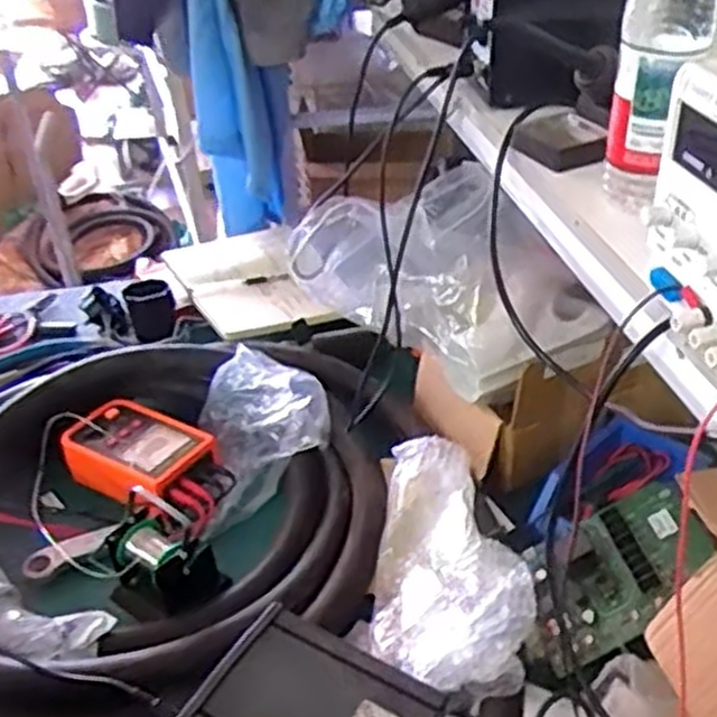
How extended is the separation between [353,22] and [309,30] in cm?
12.3

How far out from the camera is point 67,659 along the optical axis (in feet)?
2.715

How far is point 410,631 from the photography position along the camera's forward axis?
2.657 feet

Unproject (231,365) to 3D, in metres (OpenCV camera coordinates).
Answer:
(-0.150, 0.010, 1.074)

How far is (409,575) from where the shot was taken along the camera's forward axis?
2.893 feet

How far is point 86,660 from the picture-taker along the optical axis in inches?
32.11

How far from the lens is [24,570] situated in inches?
38.53

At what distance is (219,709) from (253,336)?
659mm

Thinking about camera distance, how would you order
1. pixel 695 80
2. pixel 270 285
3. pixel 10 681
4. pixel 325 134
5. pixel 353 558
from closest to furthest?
1. pixel 695 80
2. pixel 10 681
3. pixel 353 558
4. pixel 270 285
5. pixel 325 134

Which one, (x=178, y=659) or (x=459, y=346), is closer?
(x=178, y=659)

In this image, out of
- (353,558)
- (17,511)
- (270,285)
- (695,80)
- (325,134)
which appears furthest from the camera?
(325,134)

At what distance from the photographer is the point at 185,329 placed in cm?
137.0

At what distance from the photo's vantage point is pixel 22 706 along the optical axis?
2.627ft

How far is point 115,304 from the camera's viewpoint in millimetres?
1368

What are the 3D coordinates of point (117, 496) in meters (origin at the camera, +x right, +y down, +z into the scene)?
(-0.283, 0.166, 1.067)

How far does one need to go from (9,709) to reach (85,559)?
0.648 ft

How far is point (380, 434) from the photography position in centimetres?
117.5

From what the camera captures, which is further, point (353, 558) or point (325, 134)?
point (325, 134)

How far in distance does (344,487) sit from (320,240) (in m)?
0.288

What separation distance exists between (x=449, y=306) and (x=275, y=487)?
29.9 centimetres

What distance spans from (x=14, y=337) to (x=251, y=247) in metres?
0.401

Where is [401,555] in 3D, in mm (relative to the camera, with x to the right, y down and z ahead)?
(47, 207, 906)

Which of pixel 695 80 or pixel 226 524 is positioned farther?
pixel 226 524
